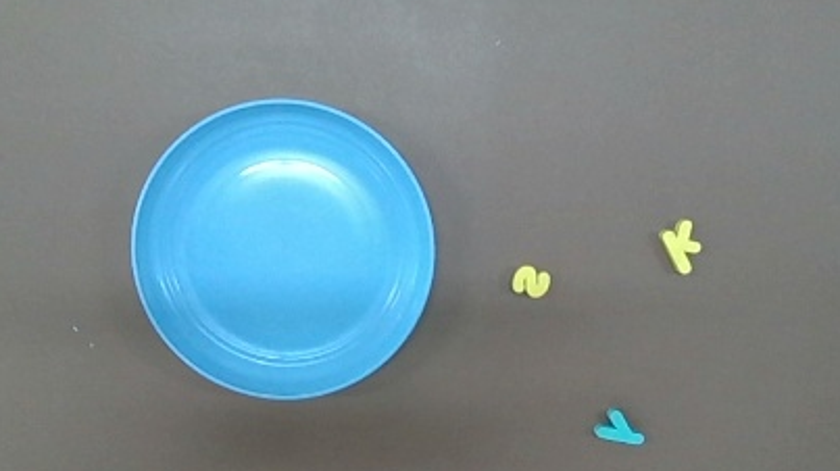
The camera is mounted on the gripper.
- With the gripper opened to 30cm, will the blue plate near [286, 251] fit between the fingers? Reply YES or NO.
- YES.
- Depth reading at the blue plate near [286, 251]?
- 54.7cm.
